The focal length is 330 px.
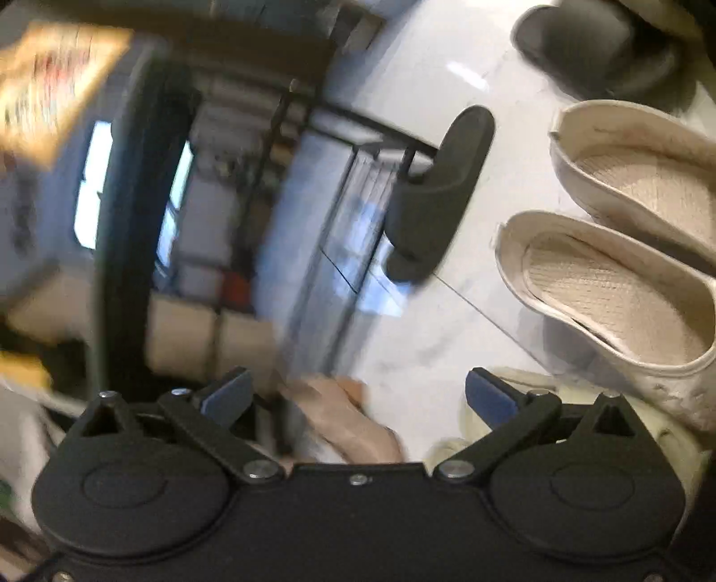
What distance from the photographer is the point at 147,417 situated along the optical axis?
0.070 metres

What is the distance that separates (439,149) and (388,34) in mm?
889

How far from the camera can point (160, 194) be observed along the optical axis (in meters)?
0.569

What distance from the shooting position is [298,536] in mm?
40

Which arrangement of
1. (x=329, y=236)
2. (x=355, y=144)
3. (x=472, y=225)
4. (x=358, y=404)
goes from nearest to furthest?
1. (x=472, y=225)
2. (x=358, y=404)
3. (x=355, y=144)
4. (x=329, y=236)

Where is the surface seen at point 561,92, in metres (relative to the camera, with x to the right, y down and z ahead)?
(0.239, -0.231, 0.279)

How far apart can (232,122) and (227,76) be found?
2.599m

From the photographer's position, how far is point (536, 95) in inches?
12.46

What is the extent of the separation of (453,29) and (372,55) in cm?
63.8

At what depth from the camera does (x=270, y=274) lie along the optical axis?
5.459ft

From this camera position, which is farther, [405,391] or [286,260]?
[286,260]

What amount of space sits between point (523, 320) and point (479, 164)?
0.718 ft

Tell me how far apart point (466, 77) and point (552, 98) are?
23.0cm

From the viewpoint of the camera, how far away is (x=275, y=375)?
1046 millimetres

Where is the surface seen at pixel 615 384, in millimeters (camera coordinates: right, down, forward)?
(196, 71, 186)

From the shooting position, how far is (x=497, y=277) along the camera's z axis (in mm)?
338

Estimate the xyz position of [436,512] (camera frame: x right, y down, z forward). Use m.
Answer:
(0.013, 0.037, 0.045)

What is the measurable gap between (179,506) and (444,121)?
1.954 feet

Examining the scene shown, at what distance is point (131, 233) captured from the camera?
460mm

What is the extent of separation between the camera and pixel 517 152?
1.116 feet

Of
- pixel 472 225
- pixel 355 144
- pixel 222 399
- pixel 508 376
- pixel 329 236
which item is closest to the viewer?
pixel 222 399

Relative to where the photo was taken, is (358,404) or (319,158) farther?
(319,158)
